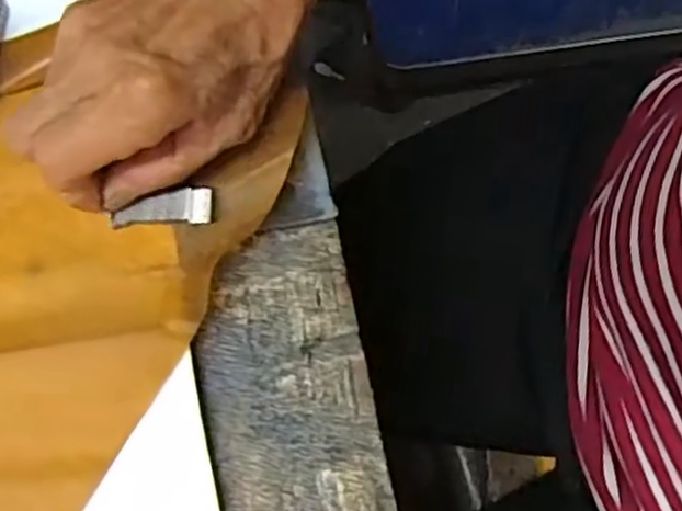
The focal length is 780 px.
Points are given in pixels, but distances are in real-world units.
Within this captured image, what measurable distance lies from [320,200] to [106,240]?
0.268 feet

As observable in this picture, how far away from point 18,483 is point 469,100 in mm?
901

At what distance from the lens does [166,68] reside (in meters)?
0.236

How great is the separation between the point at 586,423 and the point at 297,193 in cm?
16.2

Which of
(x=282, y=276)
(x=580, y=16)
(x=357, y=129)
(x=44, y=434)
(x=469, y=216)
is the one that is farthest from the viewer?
(x=357, y=129)

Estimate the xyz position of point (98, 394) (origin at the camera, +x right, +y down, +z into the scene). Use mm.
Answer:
(-83, 47, 270)

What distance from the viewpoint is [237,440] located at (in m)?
0.276

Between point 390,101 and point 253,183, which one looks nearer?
point 253,183

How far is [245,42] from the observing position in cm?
25.2

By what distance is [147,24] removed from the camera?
0.244 metres

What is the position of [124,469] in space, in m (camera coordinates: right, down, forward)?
(-0.072, 0.071, 0.264)

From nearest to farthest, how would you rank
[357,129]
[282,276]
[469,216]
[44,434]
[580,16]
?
[44,434] < [282,276] < [469,216] < [580,16] < [357,129]

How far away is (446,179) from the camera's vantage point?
1.506 ft

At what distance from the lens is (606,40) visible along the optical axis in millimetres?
945

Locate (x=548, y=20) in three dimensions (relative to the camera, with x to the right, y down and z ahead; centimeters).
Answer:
(25.6, -29.0, 94.6)

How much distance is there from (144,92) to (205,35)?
28 millimetres

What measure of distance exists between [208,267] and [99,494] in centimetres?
8.3

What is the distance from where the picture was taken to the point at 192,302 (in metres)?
0.281

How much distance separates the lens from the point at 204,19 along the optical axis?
24.4 centimetres

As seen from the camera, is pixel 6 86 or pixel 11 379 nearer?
pixel 11 379

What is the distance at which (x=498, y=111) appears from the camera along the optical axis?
455 mm

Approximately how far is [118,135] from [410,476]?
0.335m

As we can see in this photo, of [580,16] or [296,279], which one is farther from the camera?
[580,16]
